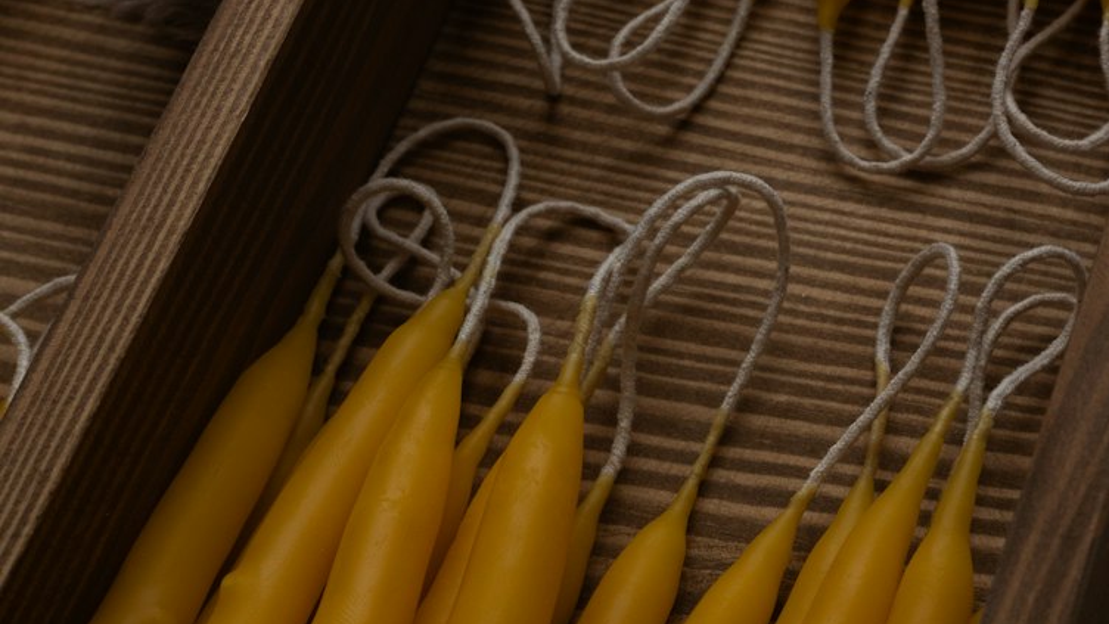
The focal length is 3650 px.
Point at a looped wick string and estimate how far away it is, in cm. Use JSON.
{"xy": [885, 350], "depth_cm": 57.7}
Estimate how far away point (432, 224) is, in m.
0.609
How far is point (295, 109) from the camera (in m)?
0.576
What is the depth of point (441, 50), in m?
0.630
